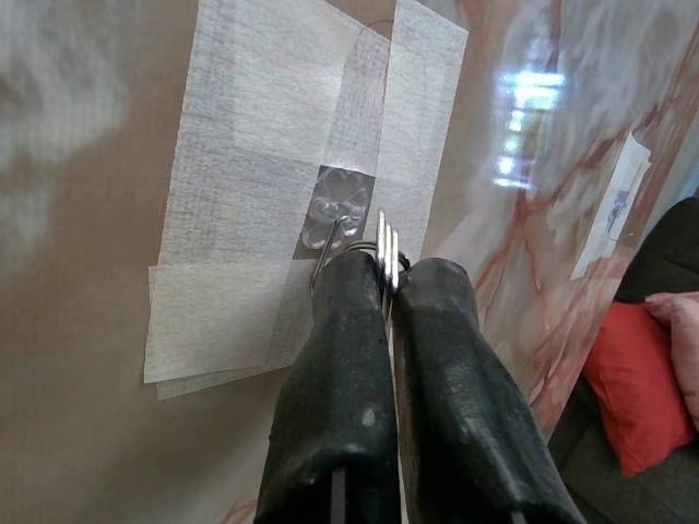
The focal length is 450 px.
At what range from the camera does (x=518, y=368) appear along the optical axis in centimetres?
33.3

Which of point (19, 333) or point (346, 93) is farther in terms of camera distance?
point (346, 93)

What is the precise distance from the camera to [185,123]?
0.303 ft

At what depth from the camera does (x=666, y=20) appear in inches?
11.00

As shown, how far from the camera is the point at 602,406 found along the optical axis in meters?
0.915

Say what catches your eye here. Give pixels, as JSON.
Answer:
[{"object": "wire hook", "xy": [333, 235]}, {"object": "metal key ring", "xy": [384, 246]}]

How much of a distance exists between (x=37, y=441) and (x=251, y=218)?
0.067 meters

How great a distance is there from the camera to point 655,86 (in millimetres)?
314

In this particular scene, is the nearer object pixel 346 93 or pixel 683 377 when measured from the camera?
pixel 346 93

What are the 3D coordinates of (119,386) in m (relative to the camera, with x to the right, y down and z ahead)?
(-0.054, 0.031, 0.104)

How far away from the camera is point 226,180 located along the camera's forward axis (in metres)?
0.103

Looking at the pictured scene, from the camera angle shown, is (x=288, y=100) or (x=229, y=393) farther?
(x=229, y=393)

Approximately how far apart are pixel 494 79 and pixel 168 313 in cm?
13.8

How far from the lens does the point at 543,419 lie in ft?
1.531

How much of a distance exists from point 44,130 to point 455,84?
119 mm

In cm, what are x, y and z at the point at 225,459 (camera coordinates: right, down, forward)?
(-3.8, 6.3, 13.8)

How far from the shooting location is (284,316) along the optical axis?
0.430ft

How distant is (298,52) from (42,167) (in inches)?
2.29
